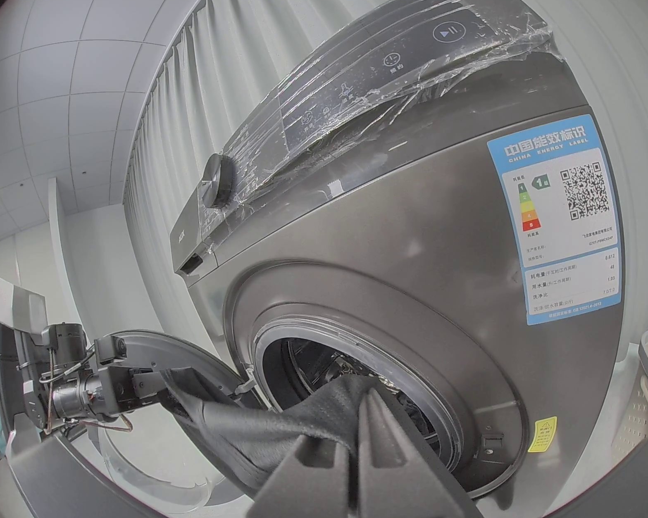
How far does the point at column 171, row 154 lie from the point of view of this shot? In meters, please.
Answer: About 1.376 m
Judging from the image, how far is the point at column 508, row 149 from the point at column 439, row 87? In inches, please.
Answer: About 1.9 in
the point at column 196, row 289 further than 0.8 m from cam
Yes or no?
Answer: No
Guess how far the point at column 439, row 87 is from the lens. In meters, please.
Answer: About 0.087 m
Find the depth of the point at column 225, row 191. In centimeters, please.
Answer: About 20.4 cm
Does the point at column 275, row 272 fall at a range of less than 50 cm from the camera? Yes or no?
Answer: Yes
